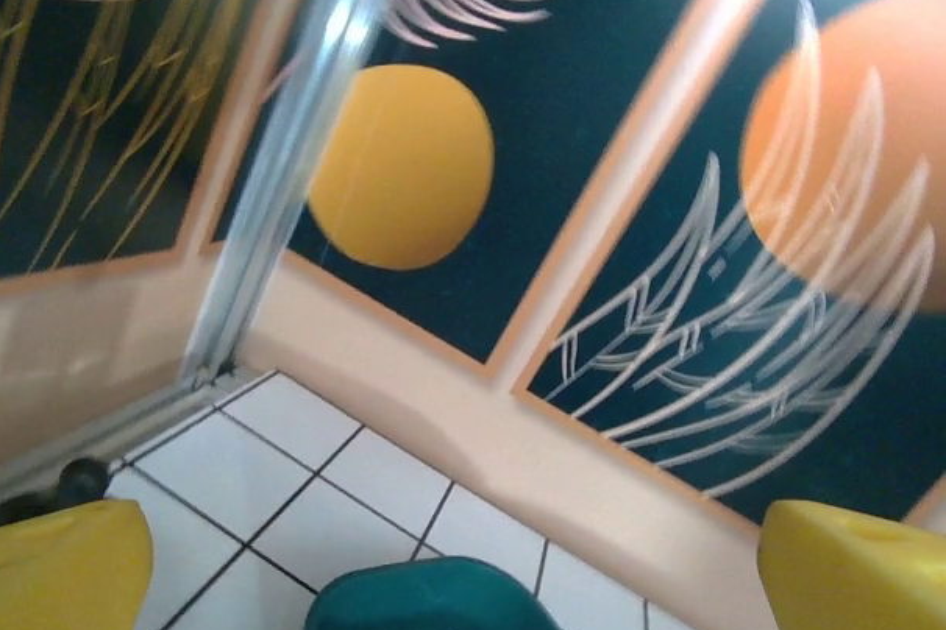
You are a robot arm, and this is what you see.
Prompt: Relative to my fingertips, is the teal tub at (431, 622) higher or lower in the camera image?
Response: lower

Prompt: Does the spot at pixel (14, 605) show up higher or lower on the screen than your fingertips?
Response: lower

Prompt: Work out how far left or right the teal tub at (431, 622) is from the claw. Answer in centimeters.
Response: left 1.0 cm

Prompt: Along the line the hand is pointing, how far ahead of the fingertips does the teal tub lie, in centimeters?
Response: approx. 19.0 cm

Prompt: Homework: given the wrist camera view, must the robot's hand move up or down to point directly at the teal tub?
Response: down

